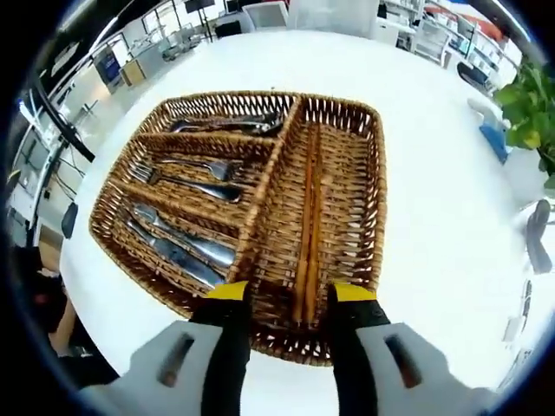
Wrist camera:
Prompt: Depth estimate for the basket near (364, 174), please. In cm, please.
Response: 19.2 centimetres

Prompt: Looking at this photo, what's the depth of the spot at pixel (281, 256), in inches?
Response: 6.4 inches

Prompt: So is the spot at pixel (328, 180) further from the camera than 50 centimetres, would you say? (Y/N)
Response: N

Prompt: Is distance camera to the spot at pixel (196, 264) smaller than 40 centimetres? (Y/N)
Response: Y

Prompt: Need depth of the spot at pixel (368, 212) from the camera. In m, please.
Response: 0.160 metres

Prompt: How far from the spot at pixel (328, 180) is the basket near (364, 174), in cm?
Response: 4.4 centimetres

